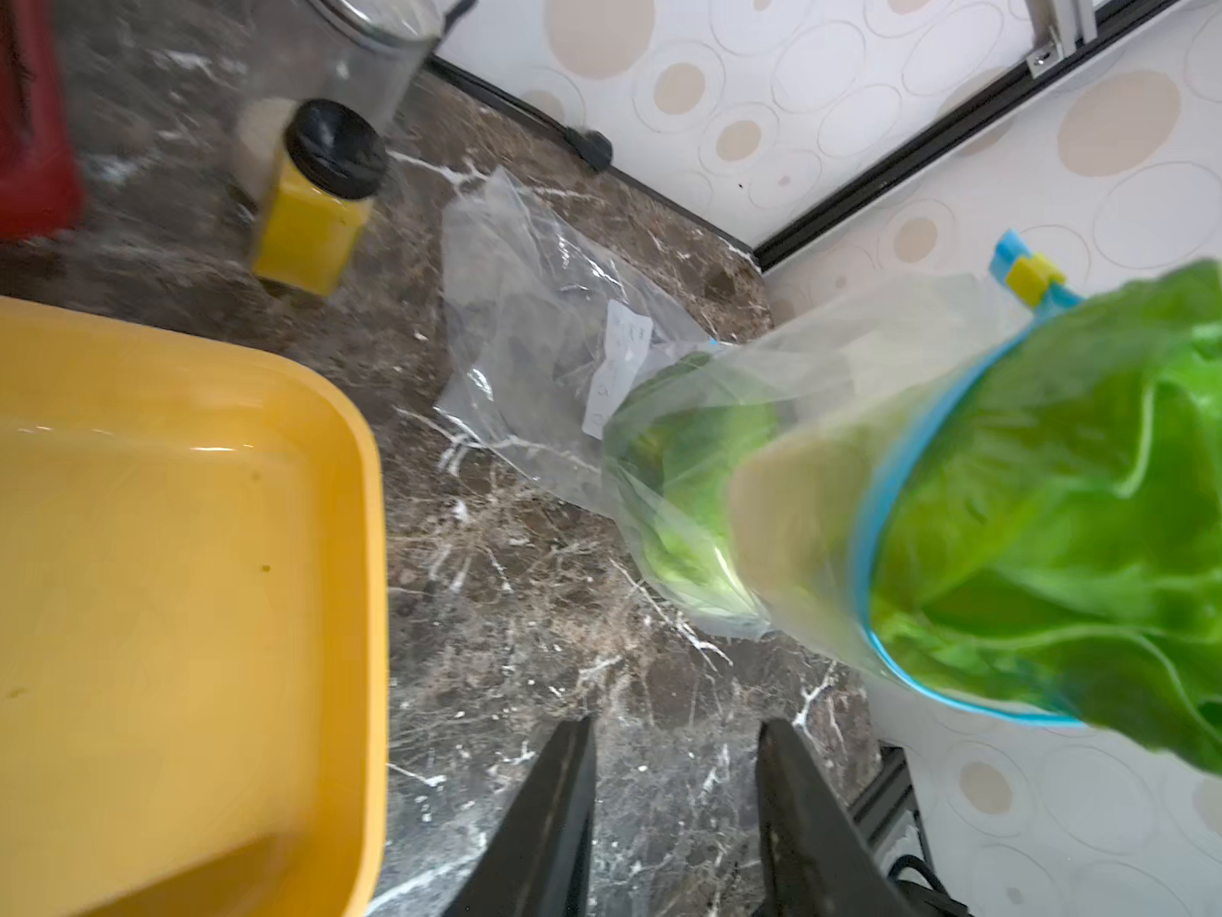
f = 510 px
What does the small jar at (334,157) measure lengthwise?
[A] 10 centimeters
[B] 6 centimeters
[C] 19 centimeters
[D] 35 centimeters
[A]
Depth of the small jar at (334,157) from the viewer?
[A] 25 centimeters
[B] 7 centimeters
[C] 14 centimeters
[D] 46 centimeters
[A]
